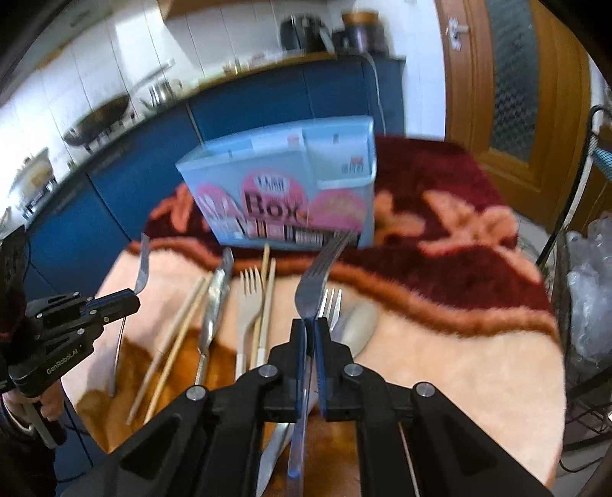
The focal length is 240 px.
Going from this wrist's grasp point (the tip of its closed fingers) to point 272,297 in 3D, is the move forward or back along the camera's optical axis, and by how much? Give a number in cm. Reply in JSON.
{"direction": "forward", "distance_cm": 6.8}

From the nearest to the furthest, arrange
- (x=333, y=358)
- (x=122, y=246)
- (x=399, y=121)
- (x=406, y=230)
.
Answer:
(x=333, y=358)
(x=406, y=230)
(x=122, y=246)
(x=399, y=121)

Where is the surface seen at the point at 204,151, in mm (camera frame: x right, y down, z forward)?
(-119, -133, 231)

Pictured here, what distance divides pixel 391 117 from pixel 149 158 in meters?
1.267

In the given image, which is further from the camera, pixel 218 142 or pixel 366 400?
pixel 218 142

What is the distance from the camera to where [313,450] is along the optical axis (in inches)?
4.43

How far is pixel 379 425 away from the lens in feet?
0.170

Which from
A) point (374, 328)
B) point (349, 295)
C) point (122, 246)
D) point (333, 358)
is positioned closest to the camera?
point (333, 358)

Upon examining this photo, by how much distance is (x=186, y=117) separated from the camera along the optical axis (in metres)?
0.548

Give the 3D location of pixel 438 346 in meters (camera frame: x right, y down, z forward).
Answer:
(0.093, 0.057, 0.141)

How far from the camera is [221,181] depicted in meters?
0.192

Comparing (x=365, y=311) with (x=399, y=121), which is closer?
(x=365, y=311)

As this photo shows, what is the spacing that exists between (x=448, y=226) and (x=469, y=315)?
0.378 ft

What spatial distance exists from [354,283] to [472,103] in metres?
1.289

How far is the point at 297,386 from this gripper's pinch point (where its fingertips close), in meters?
0.055

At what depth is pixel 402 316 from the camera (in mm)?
163

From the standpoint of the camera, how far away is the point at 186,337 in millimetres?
188

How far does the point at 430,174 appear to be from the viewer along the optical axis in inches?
11.11

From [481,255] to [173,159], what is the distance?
792mm

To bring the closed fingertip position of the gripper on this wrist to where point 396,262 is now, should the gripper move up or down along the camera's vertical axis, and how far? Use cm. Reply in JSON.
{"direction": "up", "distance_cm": 3.9}

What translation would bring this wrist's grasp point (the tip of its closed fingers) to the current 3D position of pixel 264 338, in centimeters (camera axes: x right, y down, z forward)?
(-3.3, 1.9, 4.1)

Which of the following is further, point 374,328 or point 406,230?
point 406,230

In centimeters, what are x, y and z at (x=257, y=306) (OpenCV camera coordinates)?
(-4.0, 3.3, 18.7)

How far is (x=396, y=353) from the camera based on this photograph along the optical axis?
0.146 m

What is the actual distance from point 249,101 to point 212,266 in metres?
0.699

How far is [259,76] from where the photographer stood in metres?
0.604

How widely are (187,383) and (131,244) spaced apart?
0.298 m
